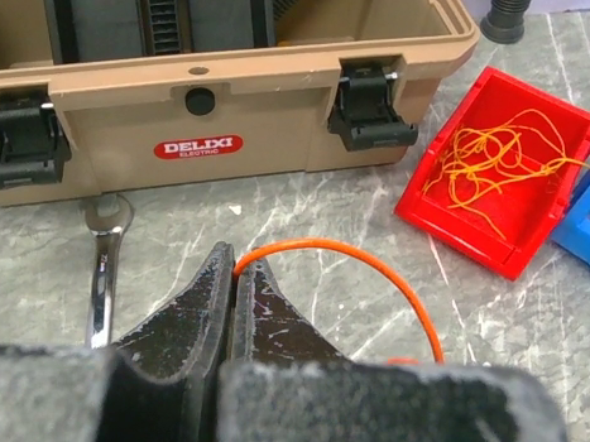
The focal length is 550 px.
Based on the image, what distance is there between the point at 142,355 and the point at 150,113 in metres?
0.37

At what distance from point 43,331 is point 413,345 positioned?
12.18 inches

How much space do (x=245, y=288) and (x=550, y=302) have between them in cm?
46.6

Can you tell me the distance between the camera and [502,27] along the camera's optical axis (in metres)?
0.68

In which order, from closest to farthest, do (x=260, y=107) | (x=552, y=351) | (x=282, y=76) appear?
1. (x=282, y=76)
2. (x=260, y=107)
3. (x=552, y=351)

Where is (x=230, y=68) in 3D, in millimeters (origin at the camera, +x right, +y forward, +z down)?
(-47, 385, -109)

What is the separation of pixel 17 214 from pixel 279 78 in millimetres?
292

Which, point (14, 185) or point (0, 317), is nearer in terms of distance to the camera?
point (14, 185)

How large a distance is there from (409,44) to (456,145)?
18.3 centimetres

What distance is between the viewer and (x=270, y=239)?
51.3 cm

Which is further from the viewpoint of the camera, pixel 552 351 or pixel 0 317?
pixel 552 351

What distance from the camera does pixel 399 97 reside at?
43.5 centimetres

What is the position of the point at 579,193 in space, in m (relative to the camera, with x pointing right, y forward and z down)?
(0.252, 0.497, -0.025)

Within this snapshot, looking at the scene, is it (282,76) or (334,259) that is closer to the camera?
(282,76)

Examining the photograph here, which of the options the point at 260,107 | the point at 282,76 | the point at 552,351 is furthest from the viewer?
the point at 552,351

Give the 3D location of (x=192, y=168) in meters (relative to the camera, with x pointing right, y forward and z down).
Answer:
(-0.097, 0.507, -0.050)

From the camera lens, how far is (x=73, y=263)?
480 millimetres

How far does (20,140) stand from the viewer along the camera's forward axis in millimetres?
382

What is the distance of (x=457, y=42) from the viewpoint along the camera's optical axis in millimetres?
420

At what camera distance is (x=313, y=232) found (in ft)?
1.71

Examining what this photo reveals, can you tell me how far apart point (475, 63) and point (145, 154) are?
42.7 centimetres

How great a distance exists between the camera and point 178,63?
380 mm

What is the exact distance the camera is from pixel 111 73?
37.0cm
